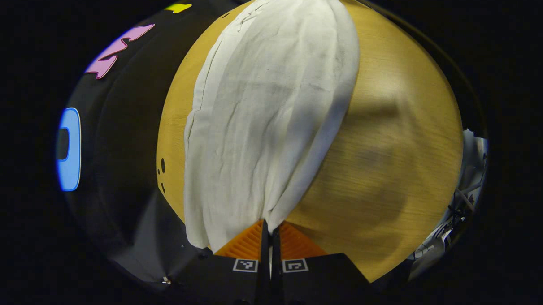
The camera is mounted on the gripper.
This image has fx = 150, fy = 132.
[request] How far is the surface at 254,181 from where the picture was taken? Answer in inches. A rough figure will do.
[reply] About 6 in
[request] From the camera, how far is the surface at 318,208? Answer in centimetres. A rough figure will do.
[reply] About 11 cm
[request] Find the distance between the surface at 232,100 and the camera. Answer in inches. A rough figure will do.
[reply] About 6 in
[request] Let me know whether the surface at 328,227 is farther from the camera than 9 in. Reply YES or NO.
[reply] NO
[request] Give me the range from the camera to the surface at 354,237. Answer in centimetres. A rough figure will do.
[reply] About 9 cm
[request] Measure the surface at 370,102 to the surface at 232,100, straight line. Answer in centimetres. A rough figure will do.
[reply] About 15 cm
